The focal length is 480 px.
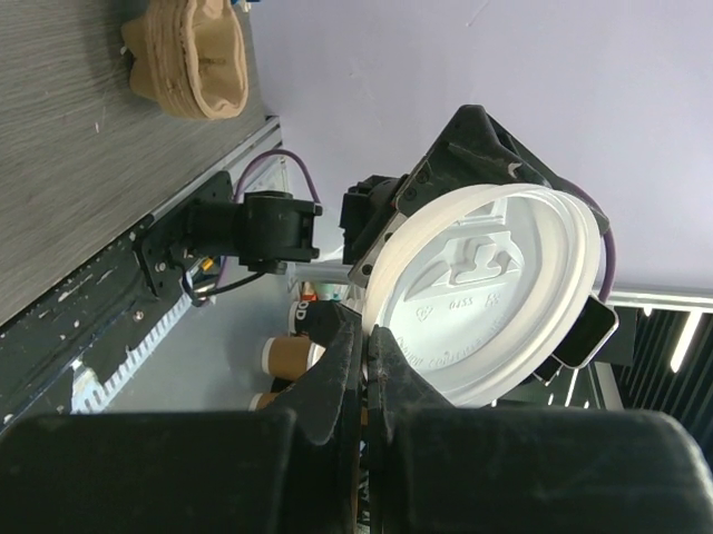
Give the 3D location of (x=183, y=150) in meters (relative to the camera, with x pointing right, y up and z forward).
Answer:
(-0.196, 0.132, 0.550)

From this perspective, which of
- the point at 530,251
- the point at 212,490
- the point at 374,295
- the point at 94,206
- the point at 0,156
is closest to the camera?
the point at 212,490

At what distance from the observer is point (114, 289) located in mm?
453

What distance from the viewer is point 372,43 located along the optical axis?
706mm

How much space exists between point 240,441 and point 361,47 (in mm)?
758

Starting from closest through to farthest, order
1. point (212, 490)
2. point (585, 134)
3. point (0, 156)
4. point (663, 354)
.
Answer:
point (212, 490) < point (0, 156) < point (585, 134) < point (663, 354)

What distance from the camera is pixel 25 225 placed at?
0.357m

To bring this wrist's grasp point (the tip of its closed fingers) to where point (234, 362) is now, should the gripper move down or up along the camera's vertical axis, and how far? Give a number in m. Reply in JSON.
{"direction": "down", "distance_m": 0.121}

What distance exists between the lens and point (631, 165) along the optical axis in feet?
2.374

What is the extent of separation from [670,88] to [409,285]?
2.300 ft

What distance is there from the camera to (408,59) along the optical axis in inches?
27.84

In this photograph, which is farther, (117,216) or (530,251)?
(117,216)

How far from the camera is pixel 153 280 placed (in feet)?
1.641

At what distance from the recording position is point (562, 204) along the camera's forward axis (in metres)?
0.159

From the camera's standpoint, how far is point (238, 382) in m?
0.729

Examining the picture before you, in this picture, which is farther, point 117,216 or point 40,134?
point 117,216

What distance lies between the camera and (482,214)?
155mm

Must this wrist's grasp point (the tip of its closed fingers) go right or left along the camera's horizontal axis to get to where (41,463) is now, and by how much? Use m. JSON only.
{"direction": "left", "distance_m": 0.023}

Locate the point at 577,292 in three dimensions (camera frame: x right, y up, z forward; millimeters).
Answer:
(83, -9, 178)

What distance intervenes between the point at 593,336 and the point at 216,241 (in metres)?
0.404

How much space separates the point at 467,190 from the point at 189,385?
1.754ft

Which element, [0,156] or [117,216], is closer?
[0,156]

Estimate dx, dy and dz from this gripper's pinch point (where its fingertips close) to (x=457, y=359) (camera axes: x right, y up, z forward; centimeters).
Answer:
(3.7, -1.7, 3.6)

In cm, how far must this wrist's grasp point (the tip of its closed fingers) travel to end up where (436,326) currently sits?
3.7

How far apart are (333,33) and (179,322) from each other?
466 millimetres

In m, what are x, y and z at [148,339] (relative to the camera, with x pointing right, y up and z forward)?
(-0.216, -0.076, 0.504)

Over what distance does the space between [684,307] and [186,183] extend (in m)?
0.841
